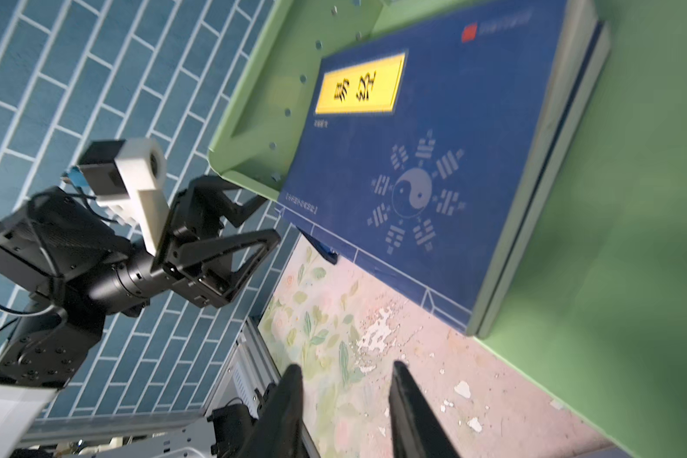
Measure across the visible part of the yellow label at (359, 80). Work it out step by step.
Real span: about 3.4 cm
Edge pixels: (359, 64), (360, 112)
Apparent span = sqrt((360 - 359)^2 + (112 - 64)^2) = 48 px
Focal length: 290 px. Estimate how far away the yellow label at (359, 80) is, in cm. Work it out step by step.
Depth = focal length * real span / apparent span = 290 * 3.4 / 48 = 20.5 cm
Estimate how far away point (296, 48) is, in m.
0.244
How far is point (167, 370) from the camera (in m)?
0.728
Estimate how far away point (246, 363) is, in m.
0.736
